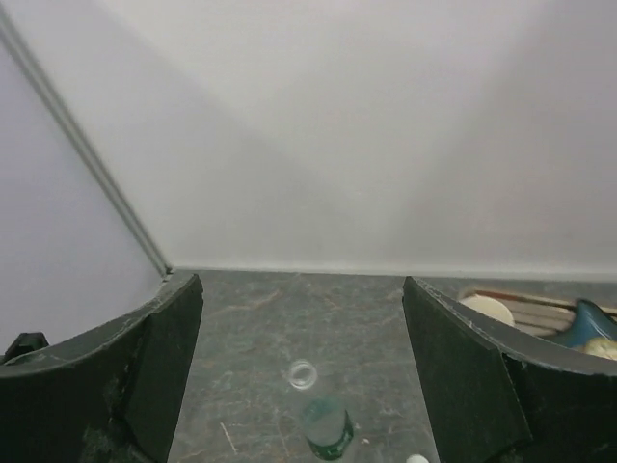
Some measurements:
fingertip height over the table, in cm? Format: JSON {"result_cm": 49.8}
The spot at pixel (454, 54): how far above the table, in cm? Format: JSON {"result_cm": 42.7}
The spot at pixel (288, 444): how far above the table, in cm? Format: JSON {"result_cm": 0.0}
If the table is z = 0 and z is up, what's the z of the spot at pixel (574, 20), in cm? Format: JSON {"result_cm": 44.2}
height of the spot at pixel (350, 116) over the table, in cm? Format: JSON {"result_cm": 35.3}
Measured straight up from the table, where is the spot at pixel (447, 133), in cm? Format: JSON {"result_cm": 30.3}
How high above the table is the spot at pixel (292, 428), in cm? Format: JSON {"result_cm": 0.0}
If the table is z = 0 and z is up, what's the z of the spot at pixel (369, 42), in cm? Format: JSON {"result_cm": 46.6}
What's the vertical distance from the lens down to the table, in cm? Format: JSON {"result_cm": 60.1}
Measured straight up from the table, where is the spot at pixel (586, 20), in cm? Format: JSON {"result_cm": 43.9}
